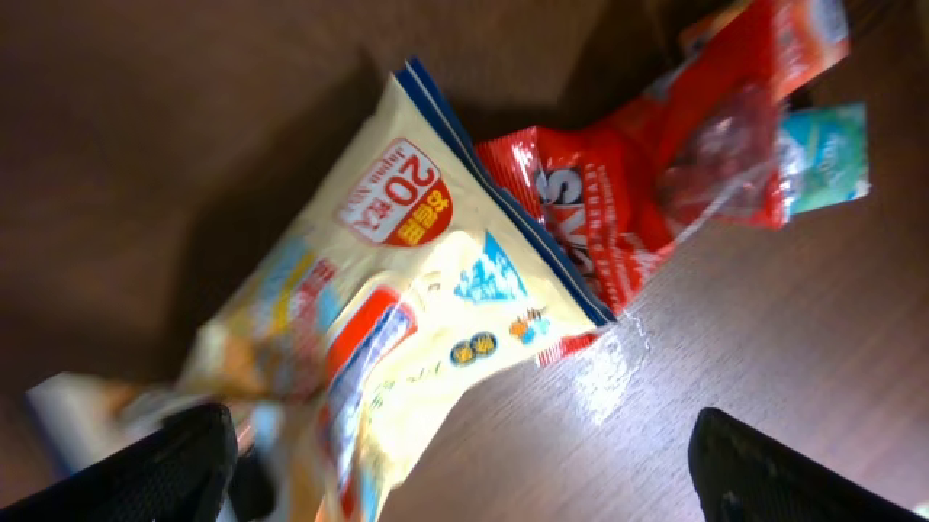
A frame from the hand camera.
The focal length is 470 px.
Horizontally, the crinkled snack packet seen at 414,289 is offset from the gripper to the left.
